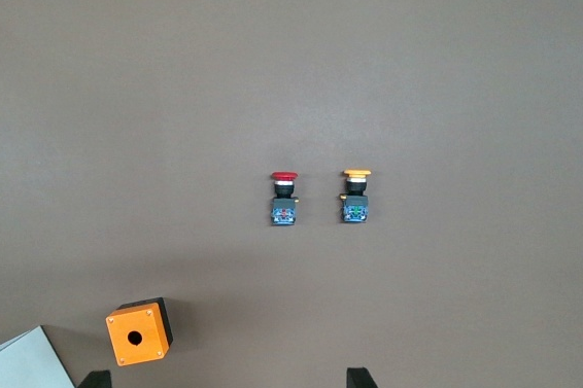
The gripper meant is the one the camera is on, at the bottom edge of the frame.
1. In the wrist view, how should the gripper be shifted to sit in line with the red-capped button? Roughly is fine.
right: 0.05 metres / up: 0.09 metres
2. What's the camera depth reading for the red-capped button? Roughly is fine.
about 0.59 metres
